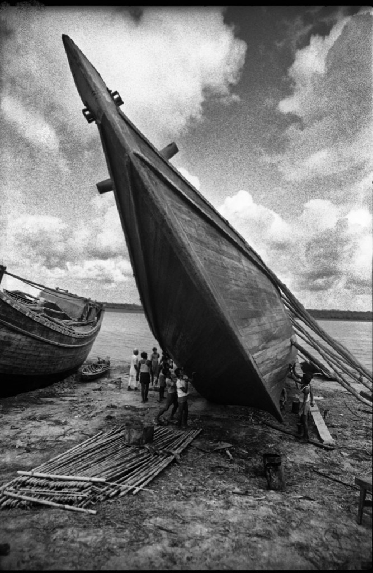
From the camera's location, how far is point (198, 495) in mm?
4156

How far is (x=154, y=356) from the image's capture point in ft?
36.0

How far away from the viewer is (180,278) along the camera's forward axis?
5484 mm

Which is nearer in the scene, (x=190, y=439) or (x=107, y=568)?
(x=107, y=568)

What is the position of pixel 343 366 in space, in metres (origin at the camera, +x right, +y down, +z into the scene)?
(4.42, 2.25, 7.84)

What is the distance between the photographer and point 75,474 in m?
4.39

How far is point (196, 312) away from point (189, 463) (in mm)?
2795

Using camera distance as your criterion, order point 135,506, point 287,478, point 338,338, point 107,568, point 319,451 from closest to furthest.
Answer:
point 107,568
point 135,506
point 287,478
point 319,451
point 338,338

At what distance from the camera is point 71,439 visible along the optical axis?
19.8 feet

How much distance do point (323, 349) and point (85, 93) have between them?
28.3 feet

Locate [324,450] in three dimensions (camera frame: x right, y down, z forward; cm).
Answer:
(291, 346, 586)

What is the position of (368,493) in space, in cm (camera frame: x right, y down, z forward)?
(261, 295, 397)

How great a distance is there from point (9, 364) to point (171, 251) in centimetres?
675

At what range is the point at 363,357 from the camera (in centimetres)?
2383

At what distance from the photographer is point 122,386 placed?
11594 millimetres

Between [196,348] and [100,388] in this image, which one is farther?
[100,388]

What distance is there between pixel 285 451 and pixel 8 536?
16.0ft

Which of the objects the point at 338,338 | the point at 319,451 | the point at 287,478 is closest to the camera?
the point at 287,478

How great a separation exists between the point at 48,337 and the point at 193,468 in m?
6.90

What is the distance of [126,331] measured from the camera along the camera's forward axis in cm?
5094

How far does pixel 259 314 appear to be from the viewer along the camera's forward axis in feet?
21.5

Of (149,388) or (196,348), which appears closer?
(196,348)

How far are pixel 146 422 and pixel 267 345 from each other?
3811 millimetres
